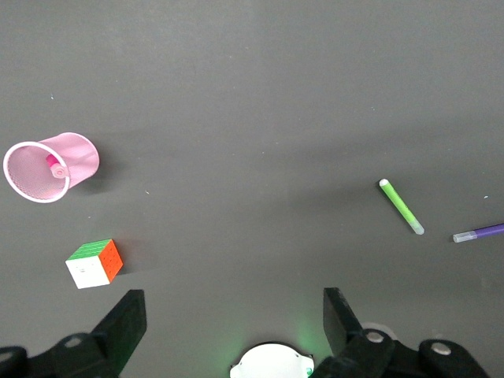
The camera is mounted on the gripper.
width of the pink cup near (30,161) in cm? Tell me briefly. Best guess: 8.5 cm.
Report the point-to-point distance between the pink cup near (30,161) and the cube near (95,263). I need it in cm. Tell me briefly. About 19.2 cm, straight-line.
